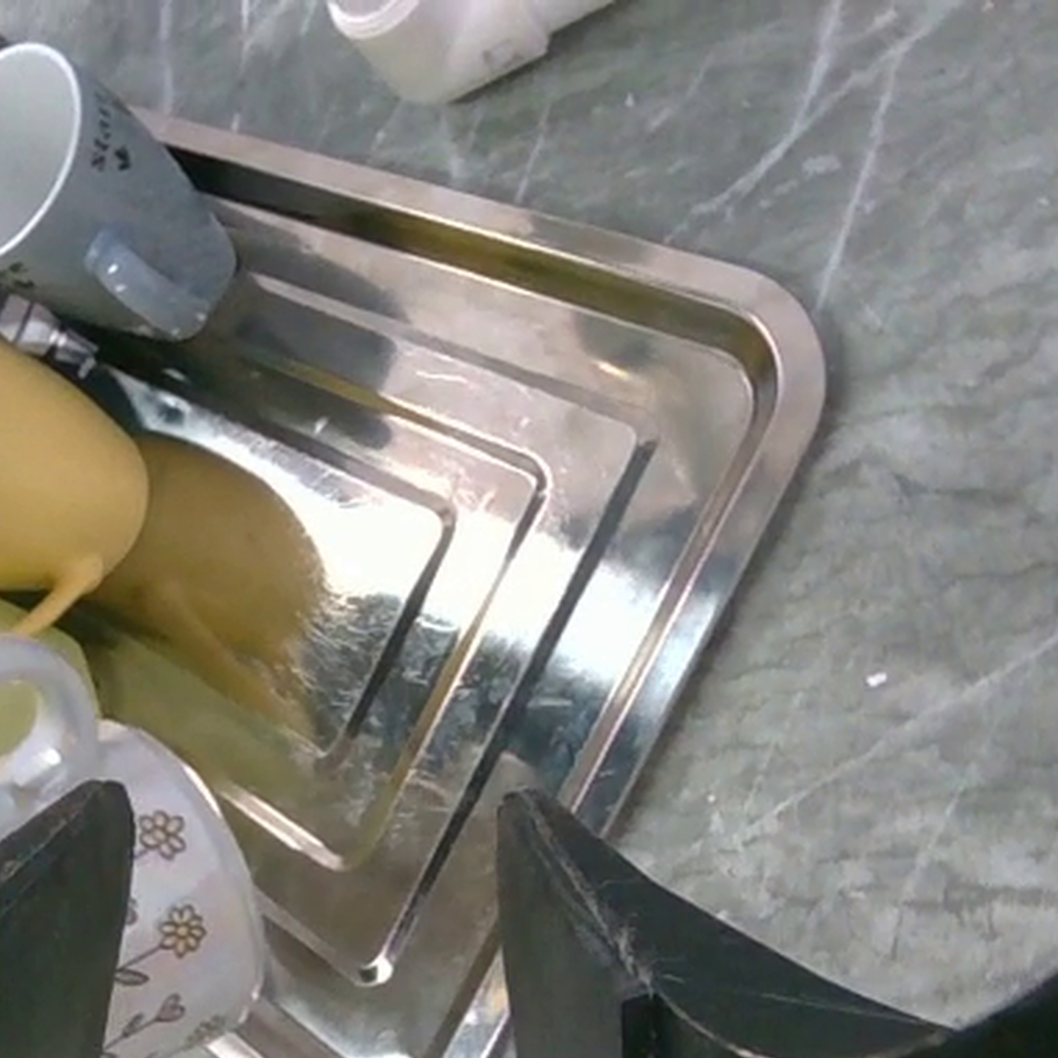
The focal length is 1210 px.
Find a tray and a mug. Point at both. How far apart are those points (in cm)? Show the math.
Tray: pixel (498, 395), depth ≈ 35.1 cm
Mug: pixel (56, 201), depth ≈ 33.5 cm
Difference in the image plane ≈ 13.5 cm
Depth difference = 35.1 - 33.5 = 1.6 cm
Total distance = √(difference in the image plane² + depth difference²) = √(13.5² + 1.6²) = 13.6 cm
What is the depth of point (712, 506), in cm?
30.9
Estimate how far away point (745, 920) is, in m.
0.290
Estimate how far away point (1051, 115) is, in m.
0.284
